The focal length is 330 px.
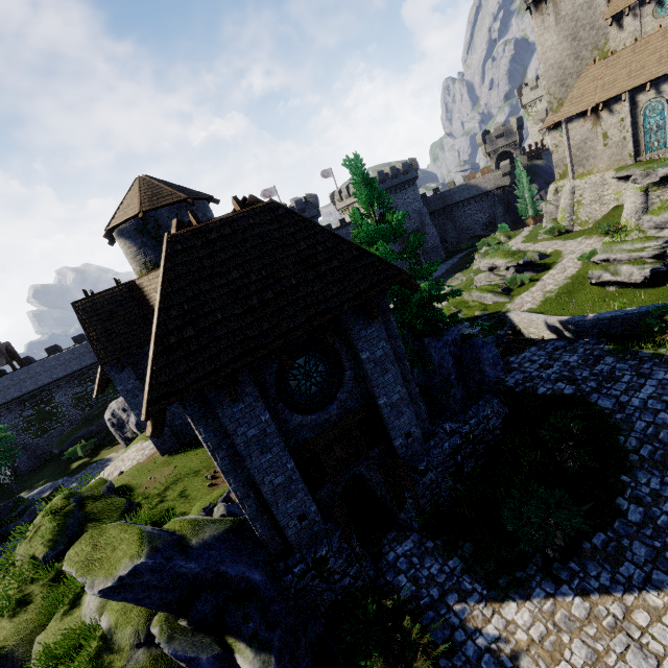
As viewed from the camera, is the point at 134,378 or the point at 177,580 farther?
the point at 134,378

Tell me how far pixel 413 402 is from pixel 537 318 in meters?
9.11

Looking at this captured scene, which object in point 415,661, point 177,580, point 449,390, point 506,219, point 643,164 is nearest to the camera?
point 415,661

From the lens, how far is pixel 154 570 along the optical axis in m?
7.15

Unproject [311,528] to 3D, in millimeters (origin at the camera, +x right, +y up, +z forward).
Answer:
(-595, -5159, 8852)

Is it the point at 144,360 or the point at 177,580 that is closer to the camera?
the point at 177,580

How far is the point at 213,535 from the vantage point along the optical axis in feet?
26.8

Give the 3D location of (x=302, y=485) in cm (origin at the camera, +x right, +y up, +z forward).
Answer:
(-82, -390, 859)

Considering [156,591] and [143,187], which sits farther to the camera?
[143,187]

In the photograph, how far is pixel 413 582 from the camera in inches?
357

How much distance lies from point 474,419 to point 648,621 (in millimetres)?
5618

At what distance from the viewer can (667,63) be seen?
24.7 meters

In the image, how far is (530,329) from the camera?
16125mm

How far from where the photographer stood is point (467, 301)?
90.1 feet

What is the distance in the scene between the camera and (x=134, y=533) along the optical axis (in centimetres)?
769

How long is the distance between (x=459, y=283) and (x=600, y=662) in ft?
120

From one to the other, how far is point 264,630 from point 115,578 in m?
3.35

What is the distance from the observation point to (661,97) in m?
25.7

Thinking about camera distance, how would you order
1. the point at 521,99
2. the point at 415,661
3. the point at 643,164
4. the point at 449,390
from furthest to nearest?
the point at 521,99 > the point at 643,164 > the point at 449,390 > the point at 415,661

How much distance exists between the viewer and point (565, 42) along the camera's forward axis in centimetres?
3109

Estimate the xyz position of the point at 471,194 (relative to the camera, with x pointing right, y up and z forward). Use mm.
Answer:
(23719, 24080, 57719)

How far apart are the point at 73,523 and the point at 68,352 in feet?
108

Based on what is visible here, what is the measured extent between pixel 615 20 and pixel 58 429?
68.2m
